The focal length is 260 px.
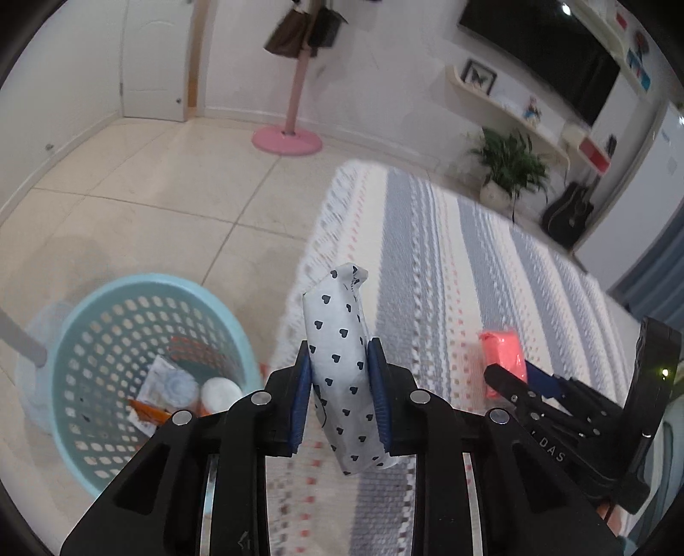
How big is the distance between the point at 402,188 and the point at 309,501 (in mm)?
357

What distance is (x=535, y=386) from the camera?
164 mm

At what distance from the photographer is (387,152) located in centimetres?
142.5

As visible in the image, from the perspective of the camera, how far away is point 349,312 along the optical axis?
0.398 feet

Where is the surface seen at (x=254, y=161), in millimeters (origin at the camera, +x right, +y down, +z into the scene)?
(-390, -534, 1030)

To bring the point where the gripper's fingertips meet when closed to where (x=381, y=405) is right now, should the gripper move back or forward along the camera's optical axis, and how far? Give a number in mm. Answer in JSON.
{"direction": "back", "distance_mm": 51}

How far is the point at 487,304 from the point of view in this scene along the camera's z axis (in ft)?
0.866

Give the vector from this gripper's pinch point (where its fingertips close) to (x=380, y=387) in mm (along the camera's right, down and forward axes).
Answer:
(13, 1, -45)

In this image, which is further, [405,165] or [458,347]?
[405,165]

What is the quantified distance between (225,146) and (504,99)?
1.531 m

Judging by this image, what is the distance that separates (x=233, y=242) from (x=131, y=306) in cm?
50.9

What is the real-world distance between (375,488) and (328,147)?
1428 mm

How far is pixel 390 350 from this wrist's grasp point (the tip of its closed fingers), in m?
0.078

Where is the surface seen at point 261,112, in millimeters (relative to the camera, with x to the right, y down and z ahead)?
(-480, -1006, 1270)

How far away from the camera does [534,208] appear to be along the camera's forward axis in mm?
1493

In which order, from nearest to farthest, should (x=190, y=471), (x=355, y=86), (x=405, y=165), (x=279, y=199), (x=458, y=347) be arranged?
(x=190, y=471), (x=458, y=347), (x=279, y=199), (x=355, y=86), (x=405, y=165)

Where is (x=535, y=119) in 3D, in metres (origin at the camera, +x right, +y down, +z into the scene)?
(1.127, -0.953, 0.996)

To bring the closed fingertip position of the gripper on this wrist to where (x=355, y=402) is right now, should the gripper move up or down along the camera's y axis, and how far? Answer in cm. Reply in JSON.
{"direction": "down", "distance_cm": 1.9}

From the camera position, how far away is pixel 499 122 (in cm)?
112.5

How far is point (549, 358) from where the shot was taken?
0.244 m

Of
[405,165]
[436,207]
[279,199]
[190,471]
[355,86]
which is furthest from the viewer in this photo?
[405,165]

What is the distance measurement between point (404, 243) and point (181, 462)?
267 mm

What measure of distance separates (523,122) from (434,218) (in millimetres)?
1406

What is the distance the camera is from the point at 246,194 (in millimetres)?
880

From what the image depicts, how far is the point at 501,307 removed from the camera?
268mm

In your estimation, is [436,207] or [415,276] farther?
[436,207]

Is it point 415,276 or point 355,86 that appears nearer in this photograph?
point 415,276
